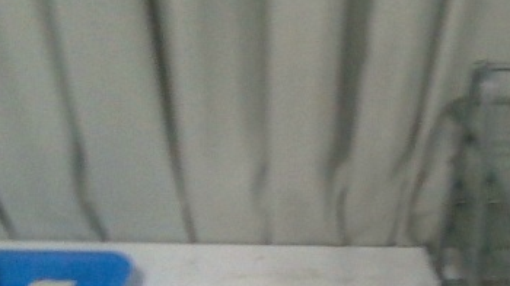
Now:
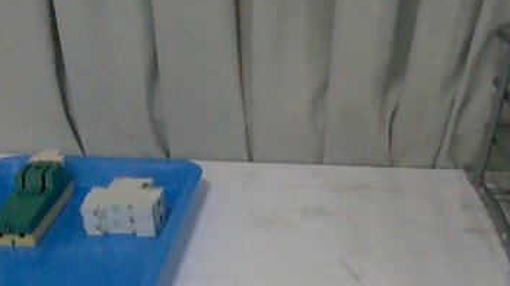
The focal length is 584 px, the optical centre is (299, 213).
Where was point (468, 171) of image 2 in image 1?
[429, 250]
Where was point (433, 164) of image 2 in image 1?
[391, 241]
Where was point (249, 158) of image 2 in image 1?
[191, 239]
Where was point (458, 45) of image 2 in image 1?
[407, 124]
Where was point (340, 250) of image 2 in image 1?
out of view
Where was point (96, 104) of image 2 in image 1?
[20, 190]
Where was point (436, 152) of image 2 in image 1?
[393, 231]
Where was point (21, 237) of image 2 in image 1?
out of view
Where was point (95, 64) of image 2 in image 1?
[13, 151]
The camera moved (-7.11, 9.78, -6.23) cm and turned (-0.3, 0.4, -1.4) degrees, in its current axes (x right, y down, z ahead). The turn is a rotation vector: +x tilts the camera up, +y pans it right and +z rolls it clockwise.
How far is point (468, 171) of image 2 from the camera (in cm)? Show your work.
In image 1: (429, 250)
Lens distortion: small
Without the rotation = (429, 250) rotated by (0.3, -0.4, 1.4) degrees = (424, 250)
Disparity in y = 250 - 171 = 79 px
Pixels from centre = 250 - 213 = 37 px
Depth = (focal length · move down - pixels from centre · move ahead) / disparity = (584 · 9.78 - 37 · (-6.23)) / 79 = (5711.52 - (-230.51)) / 79 = 5942.03 / 79 = 75.2 cm
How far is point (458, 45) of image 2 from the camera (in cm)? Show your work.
In image 1: (407, 124)
Lens distortion: small
Without the rotation = (407, 124) rotated by (0.3, -0.4, 1.4) degrees = (405, 124)
Disparity in y = 124 - 45 = 79 px
Pixels from centre = 124 - 213 = -89 px
Depth = (focal length · move down - pixels from centre · move ahead) / disparity = (584 · 9.78 - (-89) · (-6.23)) / 79 = (5711.52 - 554.47) / 79 = 5157.05 / 79 = 65.3 cm
